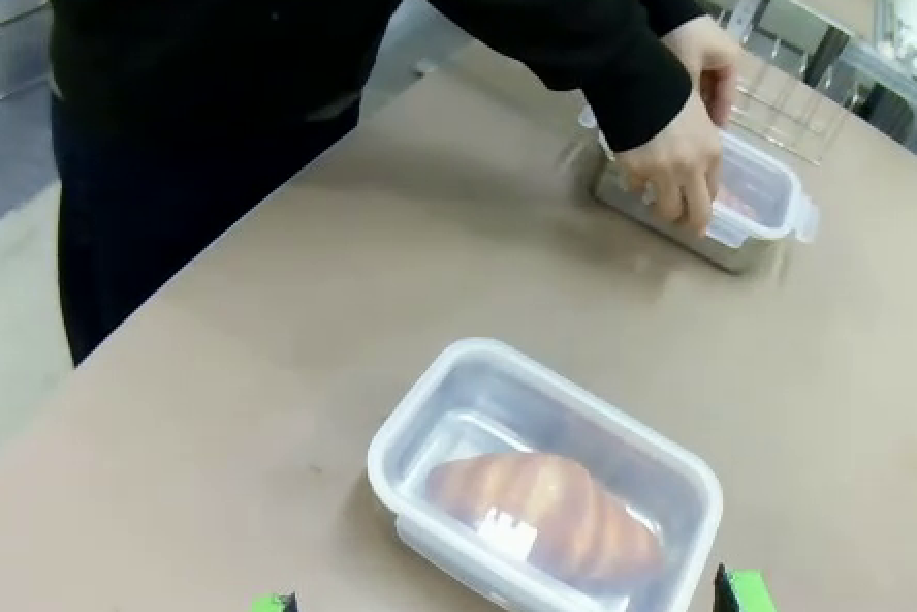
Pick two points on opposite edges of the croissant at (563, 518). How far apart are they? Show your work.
True size ≈ 13.7 cm
Endpoints: (465, 459), (656, 574)
Size in the image = √((656 − 465)² + (574 − 459)²) = 223 px
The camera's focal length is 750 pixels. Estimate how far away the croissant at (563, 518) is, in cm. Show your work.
Distance from the camera = focal length × true size ÷ size in the image = 750 × 13.7 ÷ 223 = 46.1 cm
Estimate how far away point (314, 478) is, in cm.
44.5
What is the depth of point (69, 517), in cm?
38.7
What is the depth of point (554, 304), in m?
0.581
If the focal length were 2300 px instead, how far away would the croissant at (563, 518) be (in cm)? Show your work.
Distance from the camera = focal length × true size ÷ size in the image = 2300 × 13.7 ÷ 223 = 141.3 cm
